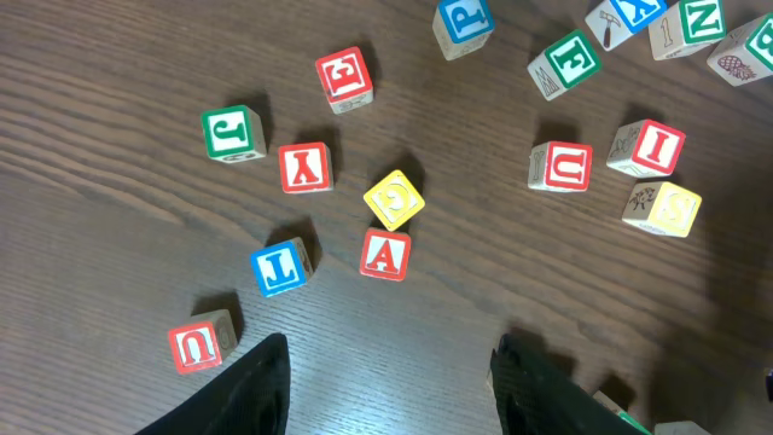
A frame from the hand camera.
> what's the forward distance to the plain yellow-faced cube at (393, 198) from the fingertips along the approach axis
Around 6.5 in to go.
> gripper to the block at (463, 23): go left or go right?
Hmm, right.
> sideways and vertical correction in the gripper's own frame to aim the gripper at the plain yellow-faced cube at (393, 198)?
Go 0.1 in right and 1.2 in down.
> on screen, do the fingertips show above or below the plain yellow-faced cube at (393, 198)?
The fingertips appear below the plain yellow-faced cube at (393, 198) in the picture.
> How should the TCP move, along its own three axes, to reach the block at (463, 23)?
Shift 1.9 in right, 2.9 in up and 8.3 in forward.
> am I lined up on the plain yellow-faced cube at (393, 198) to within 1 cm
No
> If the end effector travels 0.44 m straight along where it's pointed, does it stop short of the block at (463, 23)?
No
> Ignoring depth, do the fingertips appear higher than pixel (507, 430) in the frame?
Yes.
